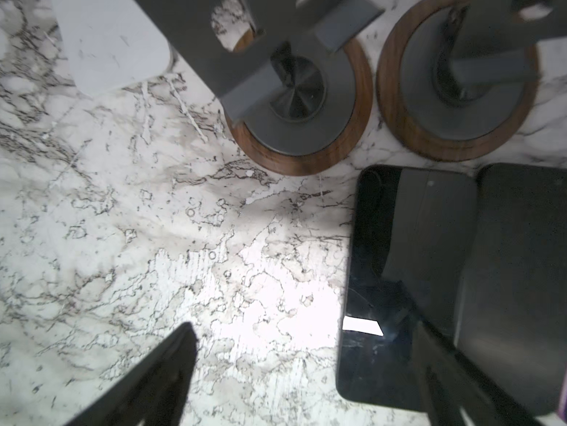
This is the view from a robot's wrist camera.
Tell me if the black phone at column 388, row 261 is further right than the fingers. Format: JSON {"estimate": true}
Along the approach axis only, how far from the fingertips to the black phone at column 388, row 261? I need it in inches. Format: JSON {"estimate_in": 2.2}
